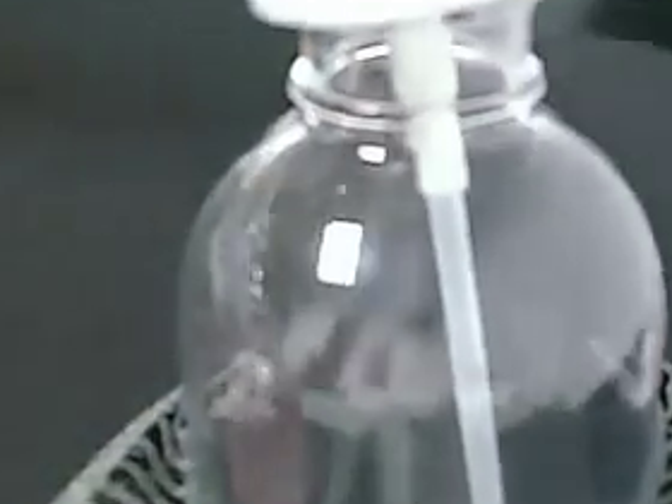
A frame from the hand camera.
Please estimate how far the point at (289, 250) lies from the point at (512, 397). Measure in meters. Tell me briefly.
About 0.023 m, straight-line.
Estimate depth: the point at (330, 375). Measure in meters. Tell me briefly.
About 0.095 m from the camera.
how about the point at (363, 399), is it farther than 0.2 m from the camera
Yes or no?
no
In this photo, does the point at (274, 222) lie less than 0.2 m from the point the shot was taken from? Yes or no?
yes
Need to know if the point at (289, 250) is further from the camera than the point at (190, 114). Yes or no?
no
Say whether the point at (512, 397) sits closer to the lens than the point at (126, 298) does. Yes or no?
yes
